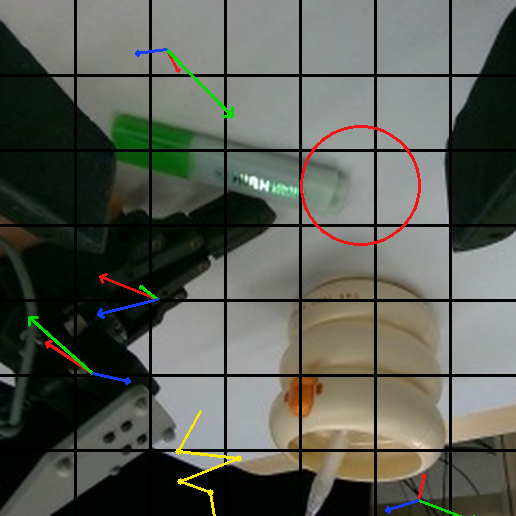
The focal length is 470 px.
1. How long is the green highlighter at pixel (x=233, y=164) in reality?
About 12.2cm.
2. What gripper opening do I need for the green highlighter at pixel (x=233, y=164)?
About 2.3cm.
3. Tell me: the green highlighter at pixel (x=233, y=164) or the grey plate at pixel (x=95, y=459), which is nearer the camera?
The grey plate.
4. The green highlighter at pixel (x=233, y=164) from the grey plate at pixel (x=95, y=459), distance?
About 14.4cm.
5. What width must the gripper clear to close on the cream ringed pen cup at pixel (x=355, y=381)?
About 9.5cm.
